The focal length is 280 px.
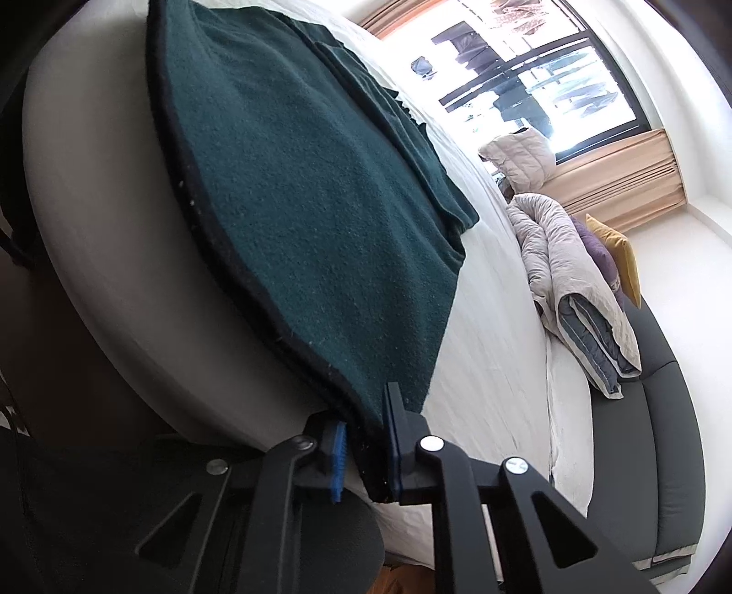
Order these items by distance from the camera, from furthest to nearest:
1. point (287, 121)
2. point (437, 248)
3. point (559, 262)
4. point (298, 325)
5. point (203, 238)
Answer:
point (559, 262) → point (437, 248) → point (287, 121) → point (298, 325) → point (203, 238)

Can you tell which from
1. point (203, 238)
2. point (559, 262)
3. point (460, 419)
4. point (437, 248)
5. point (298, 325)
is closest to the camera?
point (203, 238)

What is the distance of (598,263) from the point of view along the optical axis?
84.7 centimetres

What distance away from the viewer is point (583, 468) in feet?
1.920

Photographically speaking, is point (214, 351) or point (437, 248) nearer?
point (214, 351)

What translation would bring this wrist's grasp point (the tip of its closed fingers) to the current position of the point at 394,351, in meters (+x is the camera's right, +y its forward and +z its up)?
(0.015, 0.038, 0.015)

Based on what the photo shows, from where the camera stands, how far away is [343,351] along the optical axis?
0.143 metres

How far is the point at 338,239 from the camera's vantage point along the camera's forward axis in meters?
0.158

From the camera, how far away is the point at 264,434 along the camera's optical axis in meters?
0.109

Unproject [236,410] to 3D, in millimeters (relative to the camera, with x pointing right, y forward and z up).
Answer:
(-54, 104, -40)

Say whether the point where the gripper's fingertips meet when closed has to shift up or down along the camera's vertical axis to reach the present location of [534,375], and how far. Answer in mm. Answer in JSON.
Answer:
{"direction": "down", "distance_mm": 90}

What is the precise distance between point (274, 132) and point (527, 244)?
3.785ft

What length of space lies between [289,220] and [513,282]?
595mm

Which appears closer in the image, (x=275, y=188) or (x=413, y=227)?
(x=275, y=188)

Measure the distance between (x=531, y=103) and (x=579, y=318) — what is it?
2871 mm

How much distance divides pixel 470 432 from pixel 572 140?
10.073 feet

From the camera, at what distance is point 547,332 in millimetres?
869

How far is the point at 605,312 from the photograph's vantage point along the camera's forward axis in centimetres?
73.4

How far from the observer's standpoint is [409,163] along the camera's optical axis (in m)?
0.302

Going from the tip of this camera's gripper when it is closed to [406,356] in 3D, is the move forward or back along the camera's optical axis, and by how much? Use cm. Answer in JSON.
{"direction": "forward", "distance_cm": 4.1}

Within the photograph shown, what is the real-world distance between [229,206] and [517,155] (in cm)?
224.5

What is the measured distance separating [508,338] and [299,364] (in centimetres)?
38.3

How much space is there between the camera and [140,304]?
8.3 centimetres

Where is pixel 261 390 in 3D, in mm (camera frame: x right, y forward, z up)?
(-45, 113, -32)

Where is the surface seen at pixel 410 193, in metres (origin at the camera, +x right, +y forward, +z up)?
(0.044, 0.266, 0.123)

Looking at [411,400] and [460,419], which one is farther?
[460,419]

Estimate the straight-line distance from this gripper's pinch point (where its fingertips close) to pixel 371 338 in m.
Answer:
0.038
